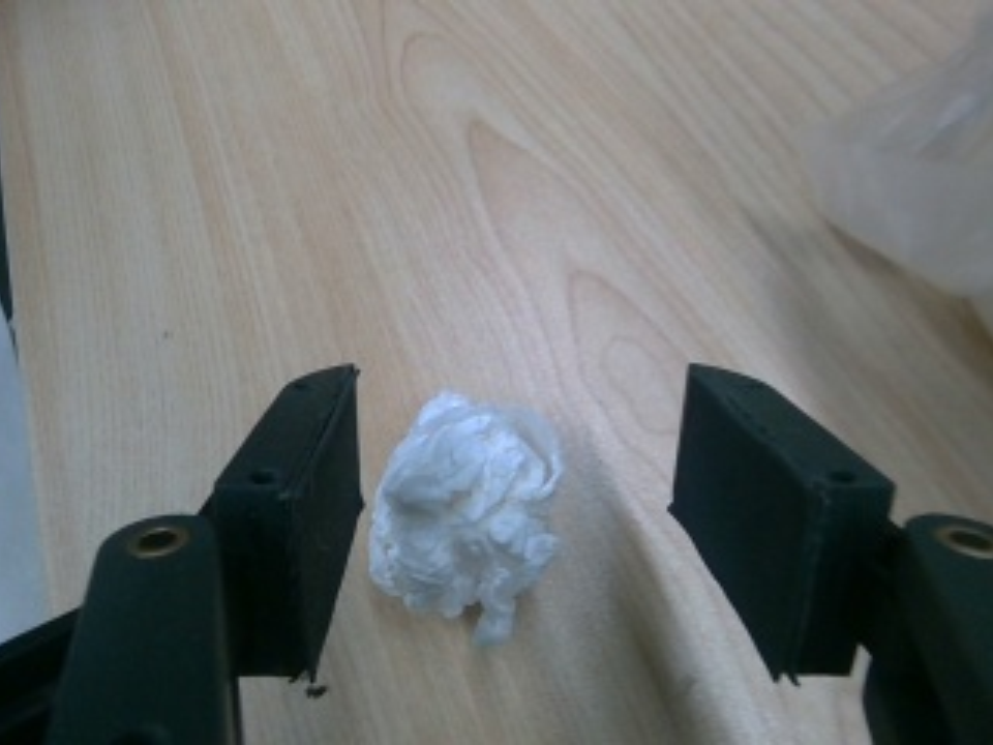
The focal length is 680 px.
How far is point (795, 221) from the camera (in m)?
0.163
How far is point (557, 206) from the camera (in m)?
0.171
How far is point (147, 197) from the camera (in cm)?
18.4
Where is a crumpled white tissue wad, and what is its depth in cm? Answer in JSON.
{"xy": [467, 504], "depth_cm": 12.2}
